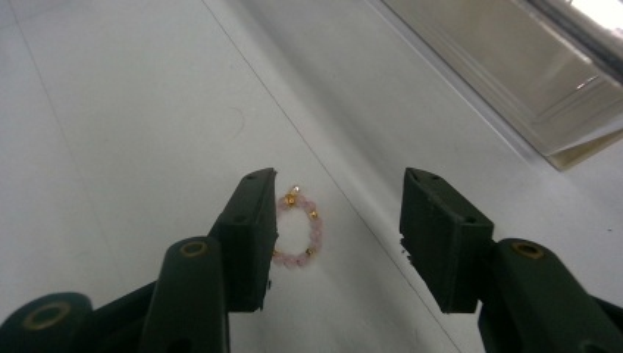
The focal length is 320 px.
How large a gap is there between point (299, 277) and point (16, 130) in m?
0.149

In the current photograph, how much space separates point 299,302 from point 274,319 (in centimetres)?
1.1

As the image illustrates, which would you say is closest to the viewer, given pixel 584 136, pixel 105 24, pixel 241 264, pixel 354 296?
pixel 241 264

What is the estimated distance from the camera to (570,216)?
12.9 centimetres

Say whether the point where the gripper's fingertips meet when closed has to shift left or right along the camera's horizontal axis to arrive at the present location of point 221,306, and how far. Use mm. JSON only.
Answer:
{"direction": "left", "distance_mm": 24}

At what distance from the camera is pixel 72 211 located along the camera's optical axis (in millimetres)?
134

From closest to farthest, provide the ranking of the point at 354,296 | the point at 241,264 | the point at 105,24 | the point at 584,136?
1. the point at 241,264
2. the point at 584,136
3. the point at 354,296
4. the point at 105,24

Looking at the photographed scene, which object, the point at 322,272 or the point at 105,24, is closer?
the point at 322,272

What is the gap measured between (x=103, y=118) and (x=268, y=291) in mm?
113

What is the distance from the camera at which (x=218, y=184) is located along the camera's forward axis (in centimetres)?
13.7

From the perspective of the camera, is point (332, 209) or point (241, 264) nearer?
point (241, 264)

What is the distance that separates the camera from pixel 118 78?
0.159m

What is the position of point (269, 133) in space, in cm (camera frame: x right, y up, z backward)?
(-1.9, 2.0, -14.6)

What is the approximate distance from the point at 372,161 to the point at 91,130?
0.131m

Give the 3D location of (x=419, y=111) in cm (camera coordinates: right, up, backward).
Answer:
(5.0, 3.0, -14.8)

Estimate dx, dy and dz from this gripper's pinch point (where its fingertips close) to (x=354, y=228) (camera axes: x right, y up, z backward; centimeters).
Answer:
(0.9, -1.5, -1.6)

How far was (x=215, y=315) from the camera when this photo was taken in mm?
50

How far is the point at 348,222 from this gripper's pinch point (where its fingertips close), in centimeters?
2.2

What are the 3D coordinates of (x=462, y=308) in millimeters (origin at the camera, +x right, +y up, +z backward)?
(34, -30, -72)

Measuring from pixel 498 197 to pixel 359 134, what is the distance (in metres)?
0.064

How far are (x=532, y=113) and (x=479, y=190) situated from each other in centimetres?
3.6

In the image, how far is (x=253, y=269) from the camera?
0.071 metres

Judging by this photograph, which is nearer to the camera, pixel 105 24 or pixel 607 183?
pixel 607 183

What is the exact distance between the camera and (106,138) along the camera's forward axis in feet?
0.481

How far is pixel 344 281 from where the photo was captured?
122mm

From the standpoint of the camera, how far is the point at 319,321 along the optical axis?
11.7cm

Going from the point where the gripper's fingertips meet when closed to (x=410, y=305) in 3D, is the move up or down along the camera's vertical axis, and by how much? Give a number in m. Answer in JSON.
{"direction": "down", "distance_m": 0.041}
